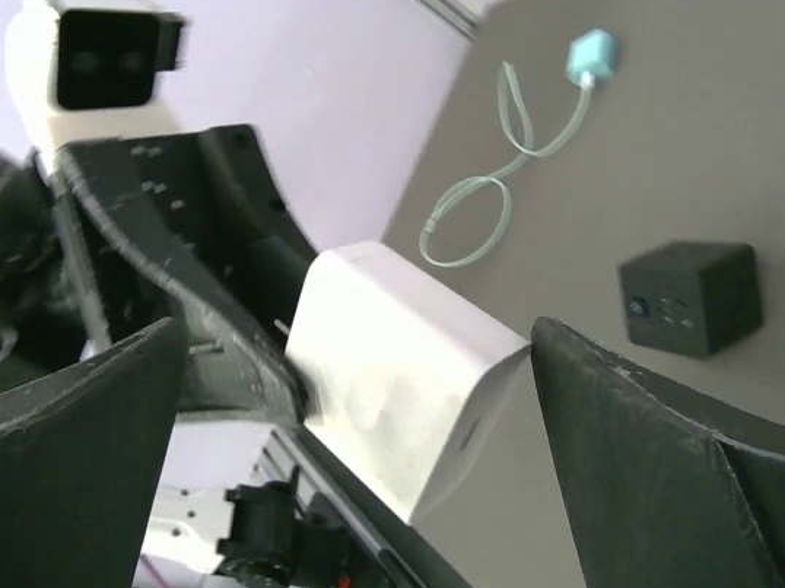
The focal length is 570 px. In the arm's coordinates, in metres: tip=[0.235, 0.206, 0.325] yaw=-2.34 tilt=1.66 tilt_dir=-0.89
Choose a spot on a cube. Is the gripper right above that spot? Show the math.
Cube: at (692, 301)
Spot straight below the gripper: (359, 329)
Gap right in the image ~ 0.016 m
Gap up in the image ~ 0.136 m
Image right, in the arm's axes = (cos(yaw), sin(yaw)) = (cos(-2.34), sin(-2.34)) = (-0.696, -0.718)
Image up, in the arm's axes = (-sin(yaw), cos(yaw)) = (0.718, -0.696)
Move = gap right * image right + gap up * image up = 0.016 * (-0.696, -0.718) + 0.136 * (0.718, -0.696) = (0.087, -0.106) m
Goal = tip + move = (0.235, 0.206) + (0.087, -0.106) = (0.322, 0.100) m
Distance to move = sqrt(0.087**2 + (-0.106)**2) = 0.137 m
Lined up (within 0.02 m)? 0.137 >= 0.02, so no
